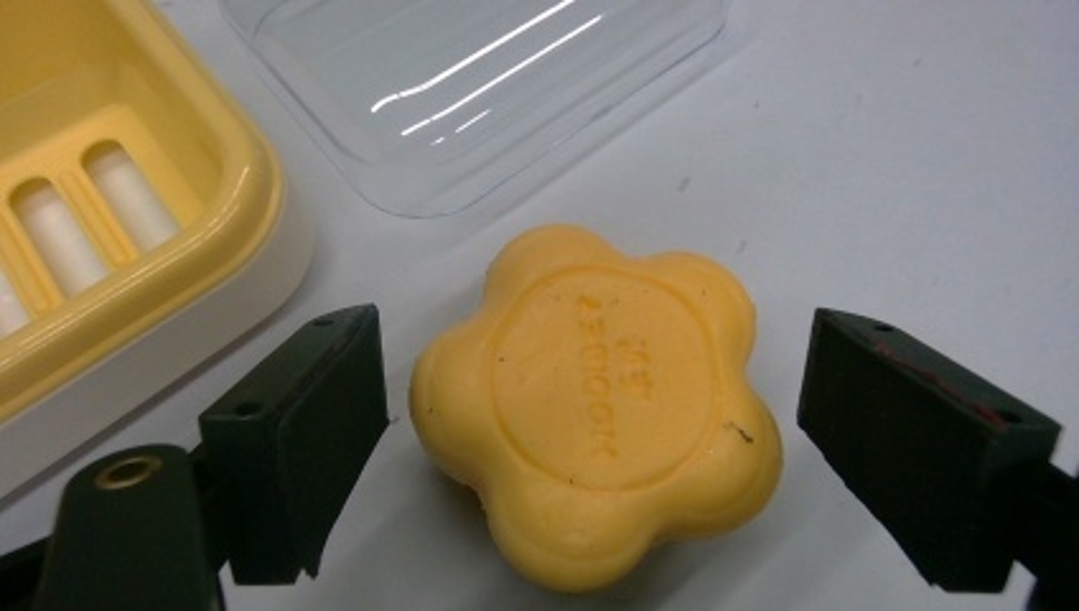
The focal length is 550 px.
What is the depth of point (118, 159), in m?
0.137
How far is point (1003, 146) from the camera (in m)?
0.152
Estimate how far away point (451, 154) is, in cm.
14.8
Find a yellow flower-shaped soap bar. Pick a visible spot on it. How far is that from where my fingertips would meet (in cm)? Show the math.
Where the fingertips would meet: at (586, 342), depth ≈ 11.4 cm
Yellow flower-shaped soap bar: at (589, 413), depth ≈ 8.7 cm
Ahead = object depth − fingertip depth = 8.7 − 11.4 = -2.7 cm
Right of the fingertips ≈ -0.2 cm
Down from the fingertips ≈ 0.9 cm
Distance = √(ahead² + right² + down²) = √((-2.7)² + (-0.2)² + 0.9²) = 2.9 cm
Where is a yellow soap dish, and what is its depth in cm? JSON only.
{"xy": [128, 148], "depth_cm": 13.6}
